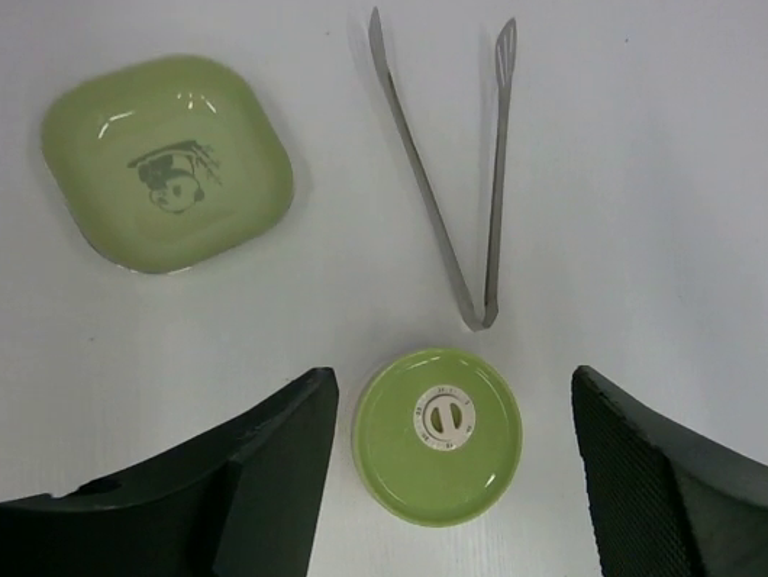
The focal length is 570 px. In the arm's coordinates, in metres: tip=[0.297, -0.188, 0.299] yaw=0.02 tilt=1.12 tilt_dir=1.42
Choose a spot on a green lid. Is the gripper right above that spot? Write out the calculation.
Green lid: at (436, 434)
Spot straight below the gripper: (325, 414)
Gap right in the picture ≈ 0.065 m
Gap up in the picture ≈ -0.014 m
Picture right, in the arm's axes = (cos(yaw), sin(yaw)) = (cos(0.02), sin(0.02)) = (1.000, 0.020)
Picture up, in the arm's axes = (-sin(yaw), cos(yaw)) = (-0.020, 1.000)
Move = gap right · picture right + gap up · picture up = 0.065 · (1.000, 0.020) + (-0.014) · (-0.020, 1.000) = (0.065, -0.013) m
Target = tip + move = (0.297, -0.188) + (0.065, -0.013) = (0.362, -0.201) m
Distance to move = √(0.065² + (-0.013)²) = 0.066 m
Lined up (within 0.02 m)? 0.066 ≥ 0.02, so no
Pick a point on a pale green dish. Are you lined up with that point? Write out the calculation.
Pale green dish: at (167, 158)
Spot straight below the gripper: (325, 414)
Gap right in the picture ≈ -0.123 m
Gap up in the picture ≈ 0.182 m
Picture right, in the arm's axes = (cos(yaw), sin(yaw)) = (cos(0.02), sin(0.02)) = (1.000, 0.020)
Picture up, in the arm's axes = (-sin(yaw), cos(yaw)) = (-0.020, 1.000)
Move = gap right · picture right + gap up · picture up = -0.123 · (1.000, 0.020) + 0.182 · (-0.020, 1.000) = (-0.127, 0.180) m
Target = tip + move = (0.297, -0.188) + (-0.127, 0.180) = (0.170, -0.008) m
Distance to move = √((-0.127)² + 0.180²) = 0.220 m
Lined up (within 0.02 m)? 0.220 ≥ 0.02, so no
